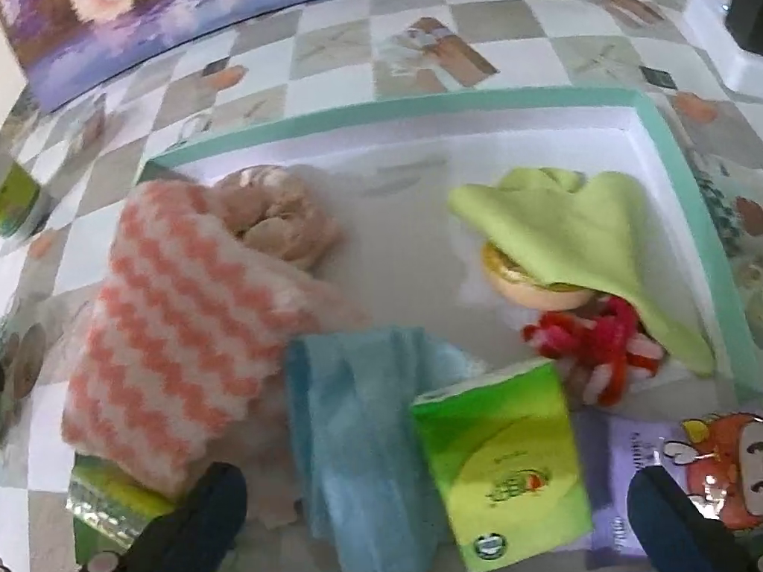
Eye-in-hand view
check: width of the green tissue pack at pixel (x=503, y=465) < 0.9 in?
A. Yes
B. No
B
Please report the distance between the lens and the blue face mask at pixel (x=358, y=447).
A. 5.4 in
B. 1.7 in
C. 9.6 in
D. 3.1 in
A
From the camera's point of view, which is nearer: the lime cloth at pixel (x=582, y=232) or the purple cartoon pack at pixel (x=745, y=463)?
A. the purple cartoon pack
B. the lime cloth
A
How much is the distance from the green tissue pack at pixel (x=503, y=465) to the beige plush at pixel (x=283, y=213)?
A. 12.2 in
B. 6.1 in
B
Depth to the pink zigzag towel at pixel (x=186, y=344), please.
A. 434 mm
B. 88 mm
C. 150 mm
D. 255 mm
C
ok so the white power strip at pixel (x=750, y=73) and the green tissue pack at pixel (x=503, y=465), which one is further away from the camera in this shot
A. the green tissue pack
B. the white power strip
B
